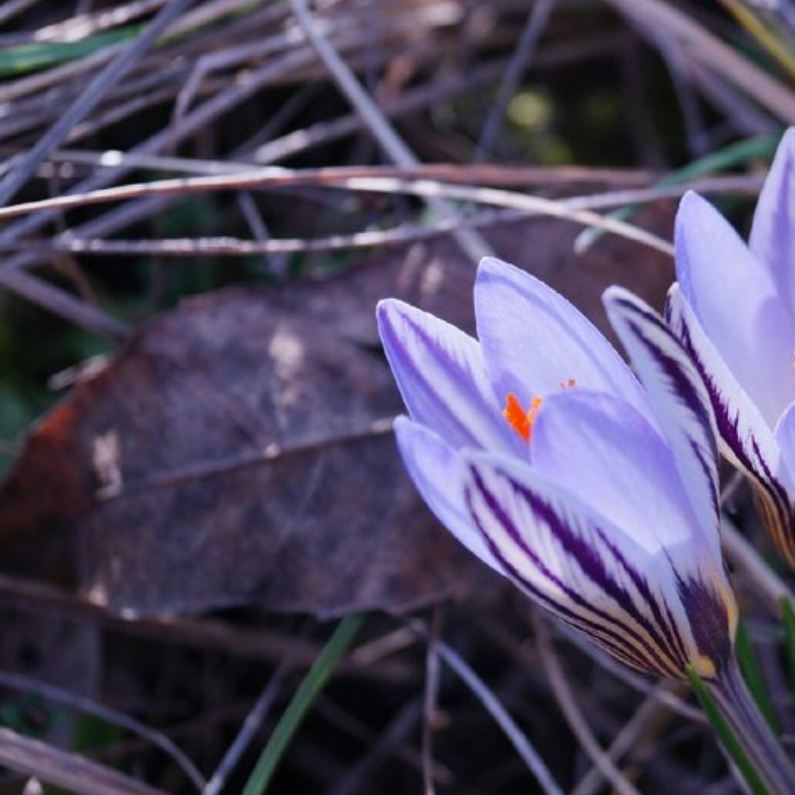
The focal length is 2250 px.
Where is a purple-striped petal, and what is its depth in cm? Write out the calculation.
Location: (586, 571)
Edges: (470, 475), (713, 665)
Apparent size = √((713 - 470)² + (665 - 475)²) = 308 px
Real size ≈ 2.2 cm
Depth = focal length · real size / apparent size = 2250 · 2.2 / 308 = 16.1 cm
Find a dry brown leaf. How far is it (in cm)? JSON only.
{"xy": [264, 445], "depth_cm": 21.2}
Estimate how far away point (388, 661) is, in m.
0.23
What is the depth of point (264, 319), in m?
0.22
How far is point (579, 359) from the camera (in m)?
0.17
